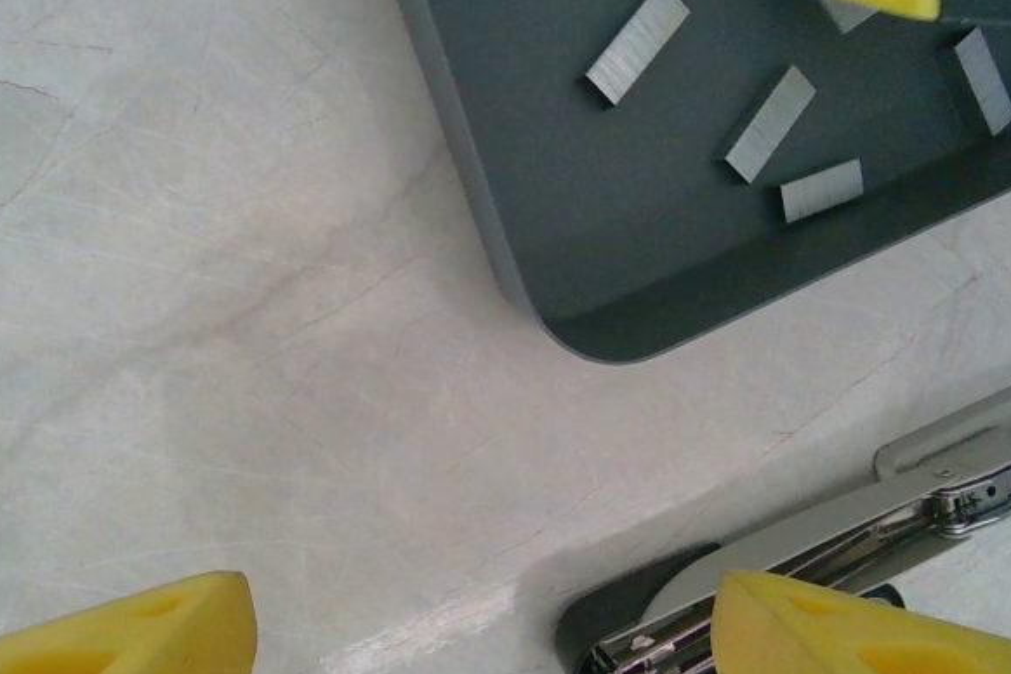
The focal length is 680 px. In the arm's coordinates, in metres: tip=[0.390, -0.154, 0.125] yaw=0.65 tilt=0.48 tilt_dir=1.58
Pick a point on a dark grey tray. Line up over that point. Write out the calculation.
Dark grey tray: at (662, 261)
Going straight down, the gripper lands at: (368, 450)
Gap right in the image ≈ 0.090 m
Gap up in the image ≈ 0.054 m
Image right, in the arm's axes = (cos(yaw), sin(yaw)) = (cos(0.65), sin(0.65)) = (0.796, 0.605)
Image up, in the arm's axes = (-sin(yaw), cos(yaw)) = (-0.605, 0.796)
Move = gap right × image right + gap up × image up = 0.090 × (0.796, 0.605) + 0.054 × (-0.605, 0.796) = (0.039, 0.097) m
Target = tip + move = (0.390, -0.154) + (0.039, 0.097) = (0.429, -0.057) m
Distance to move = √(0.039² + 0.097²) = 0.105 m
Lined up before moving (within 0.02 m)? 0.105 ≥ 0.02, so no
